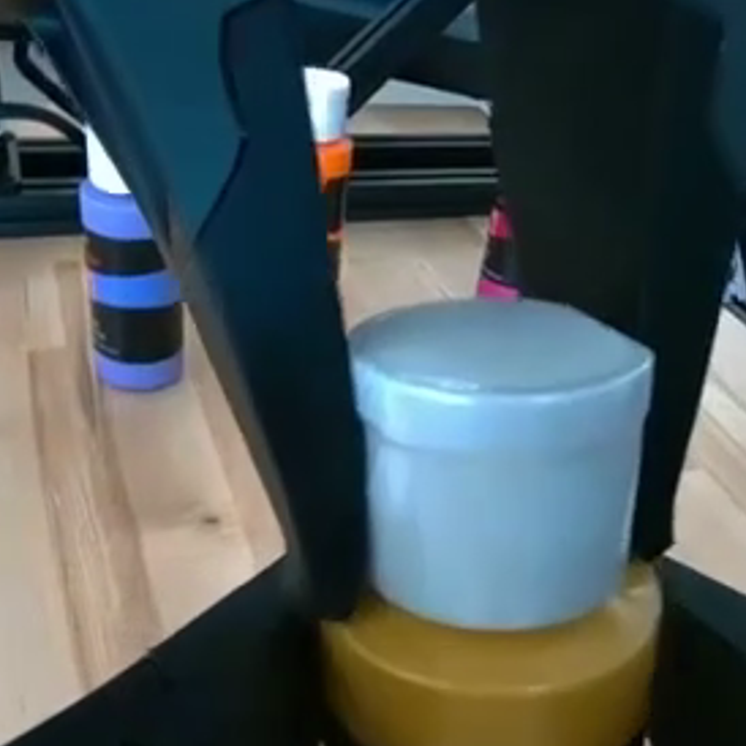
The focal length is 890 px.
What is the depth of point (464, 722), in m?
0.075
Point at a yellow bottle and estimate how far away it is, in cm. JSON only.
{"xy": [491, 652], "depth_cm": 7.6}
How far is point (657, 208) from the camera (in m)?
0.081
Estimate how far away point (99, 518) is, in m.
0.277
